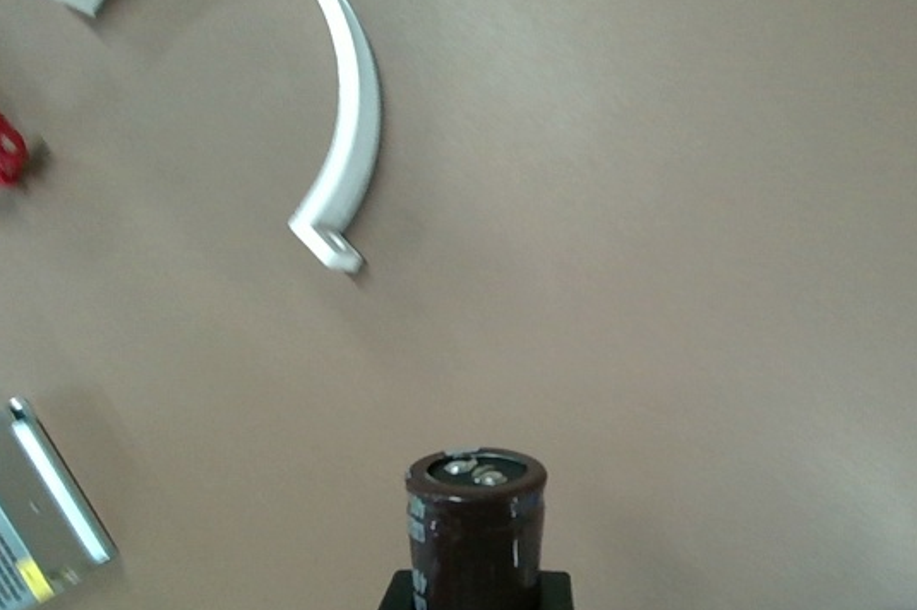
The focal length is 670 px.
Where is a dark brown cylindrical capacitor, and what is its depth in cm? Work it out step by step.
Position in the image: (475, 499)
Opposite edges: (415, 604), (537, 604)
Size in pixels = 537 - 415 = 122 px
Real size: about 2.5 cm
Distance from the camera = focal length * real size / size in pixels = 670 * 2.5 / 122 = 13.7 cm
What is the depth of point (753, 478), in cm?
30.0
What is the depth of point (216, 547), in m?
0.350
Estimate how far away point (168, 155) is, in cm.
31.8
